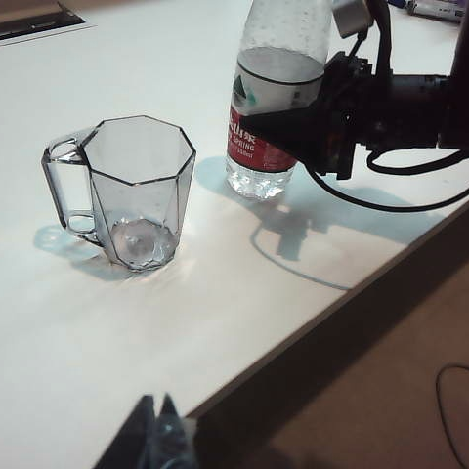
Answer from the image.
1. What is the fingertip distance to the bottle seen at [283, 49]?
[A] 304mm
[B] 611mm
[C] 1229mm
[A]
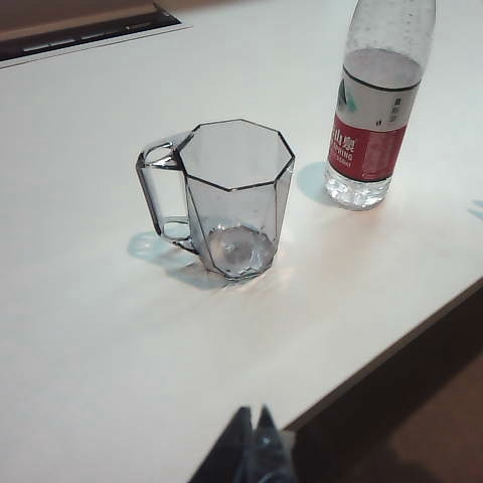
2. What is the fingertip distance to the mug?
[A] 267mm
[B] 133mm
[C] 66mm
[A]
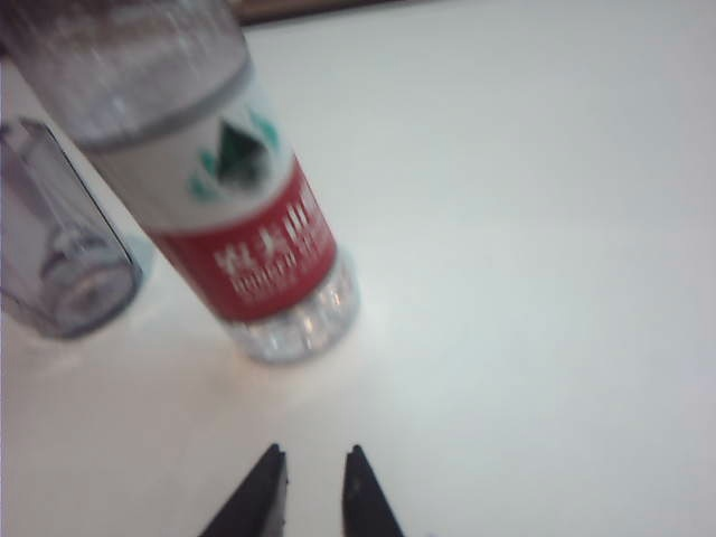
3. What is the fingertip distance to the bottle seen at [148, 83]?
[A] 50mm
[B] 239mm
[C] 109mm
[C]
